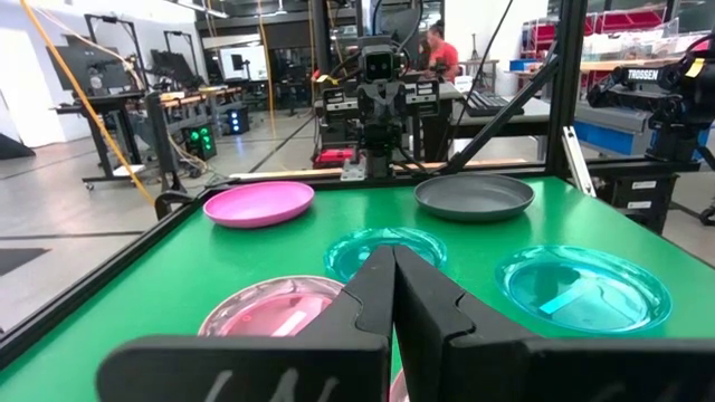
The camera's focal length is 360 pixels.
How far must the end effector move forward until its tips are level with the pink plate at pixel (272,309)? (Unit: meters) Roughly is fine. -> 0.23
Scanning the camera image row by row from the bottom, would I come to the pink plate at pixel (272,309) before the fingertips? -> yes
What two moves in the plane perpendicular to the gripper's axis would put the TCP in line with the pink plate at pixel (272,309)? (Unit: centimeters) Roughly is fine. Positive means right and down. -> (-11, 18)
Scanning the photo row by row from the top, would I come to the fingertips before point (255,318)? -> yes
